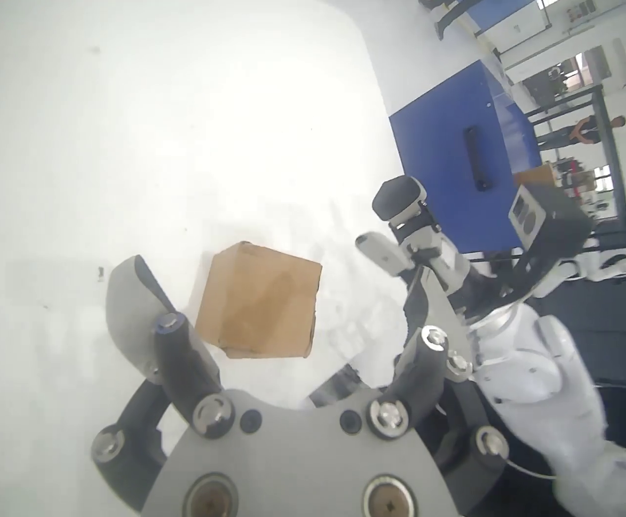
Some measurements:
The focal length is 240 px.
1. What's the camera's distance to pixel (x=189, y=261)? I need it in centimetres.
22.3 centimetres
2. How far does pixel (x=360, y=87) lie from the point of view of this shot? I need it in centimetres.
43.6 centimetres
3. The carton at (x=261, y=301) — depth? I need it in centimetres.
17.8 centimetres
4. Pixel (x=303, y=100) — depth? I need it in centimetres.
34.4 centimetres
5. Distance, pixel (x=360, y=87) to the carton at (x=261, y=301)? I need it in centimetres.
45.8 centimetres
